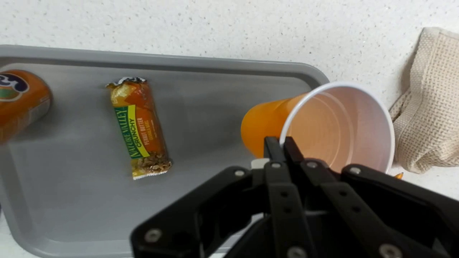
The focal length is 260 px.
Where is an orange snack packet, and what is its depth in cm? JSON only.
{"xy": [131, 98], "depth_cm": 28.8}
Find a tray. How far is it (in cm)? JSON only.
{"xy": [75, 202], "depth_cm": 35.8}
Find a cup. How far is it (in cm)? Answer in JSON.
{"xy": [335, 120], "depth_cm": 21.1}
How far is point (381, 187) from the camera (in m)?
0.109
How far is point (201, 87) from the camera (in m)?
0.314
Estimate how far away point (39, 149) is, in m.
0.321
